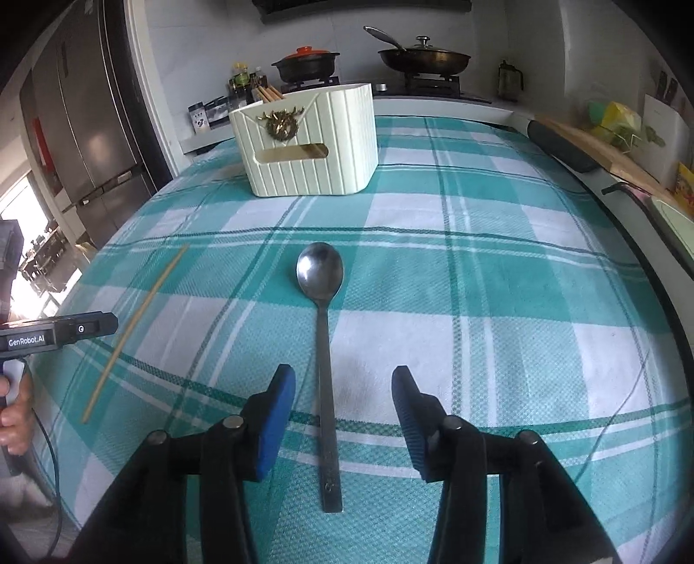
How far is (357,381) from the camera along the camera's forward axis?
15.0cm

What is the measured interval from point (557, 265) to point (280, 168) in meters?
0.316

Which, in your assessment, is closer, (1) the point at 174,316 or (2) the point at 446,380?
(2) the point at 446,380

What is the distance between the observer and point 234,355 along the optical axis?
0.171m

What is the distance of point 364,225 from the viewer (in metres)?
0.251

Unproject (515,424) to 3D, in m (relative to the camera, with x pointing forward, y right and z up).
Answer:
(0.114, 0.097, -0.070)

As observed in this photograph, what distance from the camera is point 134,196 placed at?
2.599ft

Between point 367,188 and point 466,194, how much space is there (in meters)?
0.120

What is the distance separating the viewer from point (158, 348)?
0.183 metres

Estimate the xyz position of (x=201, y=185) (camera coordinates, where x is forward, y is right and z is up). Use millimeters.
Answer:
(423, -268, 217)

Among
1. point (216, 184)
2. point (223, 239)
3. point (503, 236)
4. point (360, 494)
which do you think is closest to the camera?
point (360, 494)

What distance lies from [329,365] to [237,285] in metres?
0.114

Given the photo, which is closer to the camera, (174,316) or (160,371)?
(160,371)

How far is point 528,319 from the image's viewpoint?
156 mm

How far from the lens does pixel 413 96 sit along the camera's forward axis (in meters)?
0.567

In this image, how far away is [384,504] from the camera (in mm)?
101

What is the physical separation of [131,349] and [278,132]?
26.9 centimetres
